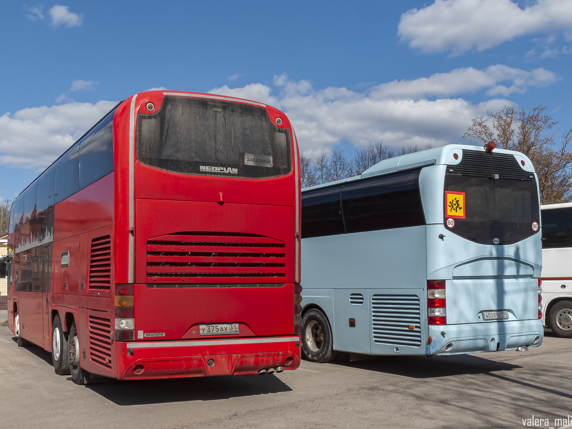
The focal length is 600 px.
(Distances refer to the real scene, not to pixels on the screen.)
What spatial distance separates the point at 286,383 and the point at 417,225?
3.13 metres

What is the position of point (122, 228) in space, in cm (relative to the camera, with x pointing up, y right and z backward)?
(-17, -194, -713)

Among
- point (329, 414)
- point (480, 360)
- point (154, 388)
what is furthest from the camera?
point (480, 360)

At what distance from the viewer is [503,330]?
31.4 feet

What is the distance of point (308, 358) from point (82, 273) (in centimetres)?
513

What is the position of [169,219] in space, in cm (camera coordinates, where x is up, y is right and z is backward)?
(-7, -143, -737)

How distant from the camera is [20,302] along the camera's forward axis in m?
14.2

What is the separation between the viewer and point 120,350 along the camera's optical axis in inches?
278

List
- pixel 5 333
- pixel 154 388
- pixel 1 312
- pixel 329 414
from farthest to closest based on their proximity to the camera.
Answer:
pixel 1 312 > pixel 5 333 > pixel 154 388 > pixel 329 414

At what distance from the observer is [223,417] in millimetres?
6927

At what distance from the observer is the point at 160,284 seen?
7.31m

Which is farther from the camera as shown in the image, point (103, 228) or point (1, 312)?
point (1, 312)

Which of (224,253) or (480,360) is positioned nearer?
(224,253)

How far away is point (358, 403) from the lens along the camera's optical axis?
762 cm

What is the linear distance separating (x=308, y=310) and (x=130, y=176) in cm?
587

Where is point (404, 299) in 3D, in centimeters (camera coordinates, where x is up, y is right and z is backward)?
(-133, 186, -952)

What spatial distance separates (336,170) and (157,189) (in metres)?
43.7

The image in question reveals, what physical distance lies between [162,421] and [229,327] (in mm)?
1451

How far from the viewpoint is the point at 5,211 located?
234 feet

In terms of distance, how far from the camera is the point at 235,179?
308 inches

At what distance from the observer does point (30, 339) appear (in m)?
12.9

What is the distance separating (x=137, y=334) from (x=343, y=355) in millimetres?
5665
